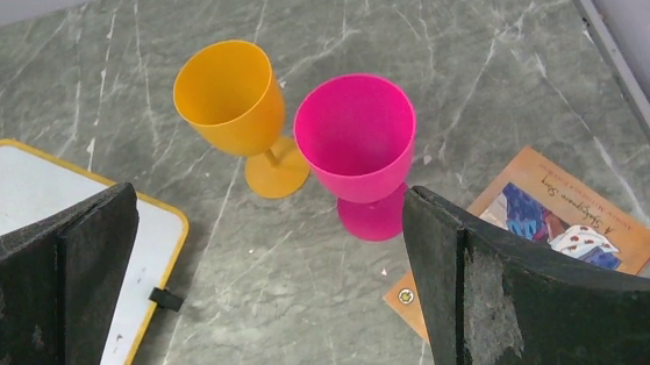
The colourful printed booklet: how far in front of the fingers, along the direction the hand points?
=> 0.136 m
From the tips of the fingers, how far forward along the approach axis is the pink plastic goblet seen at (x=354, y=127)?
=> 0.161 m
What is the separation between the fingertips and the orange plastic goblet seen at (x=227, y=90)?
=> 0.280 m
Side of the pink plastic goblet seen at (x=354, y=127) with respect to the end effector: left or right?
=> right
